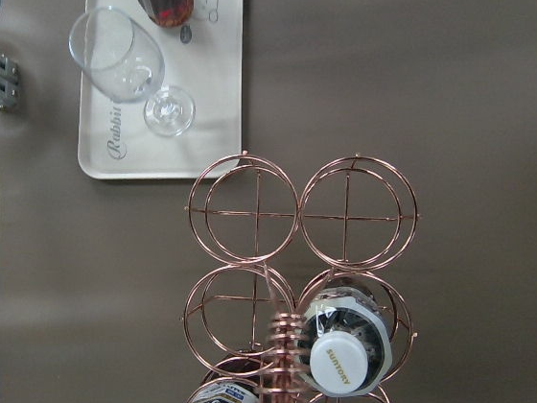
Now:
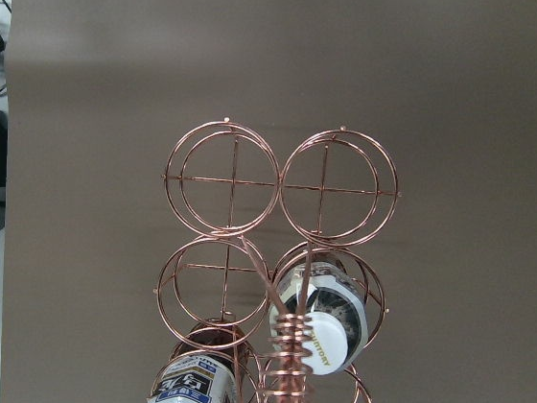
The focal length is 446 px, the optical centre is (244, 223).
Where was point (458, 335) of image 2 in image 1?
out of view
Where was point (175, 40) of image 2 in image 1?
[130, 302]
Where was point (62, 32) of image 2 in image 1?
[34, 298]
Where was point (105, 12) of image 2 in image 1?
[69, 279]
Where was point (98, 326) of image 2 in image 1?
out of view
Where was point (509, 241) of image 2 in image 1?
out of view
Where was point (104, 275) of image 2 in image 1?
out of view
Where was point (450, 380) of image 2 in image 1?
out of view
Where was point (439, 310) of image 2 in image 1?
out of view
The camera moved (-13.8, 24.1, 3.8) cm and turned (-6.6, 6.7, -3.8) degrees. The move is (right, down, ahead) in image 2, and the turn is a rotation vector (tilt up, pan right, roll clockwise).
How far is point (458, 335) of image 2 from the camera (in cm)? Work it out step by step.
Same point in image 1: out of view, so can't triangulate
Depth ≈ 52.4 cm
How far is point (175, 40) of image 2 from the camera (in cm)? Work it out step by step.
Same point in image 1: (130, 302)
Lens distortion: small
Corrected for the turn = (130, 302) rotated by (6.6, -6.7, 3.8) degrees = (71, 242)
Disparity in y = 242 − 40 = 202 px
Pixels from centre = 242 − 223 = 19 px
Depth = (focal length × move down − pixels from centre × move ahead) ÷ disparity = (446 × 24.1 − 19 × 3.8) ÷ 202 = (10748.6 − 72.2) ÷ 202 = 10676.4 ÷ 202 = 52.9 cm
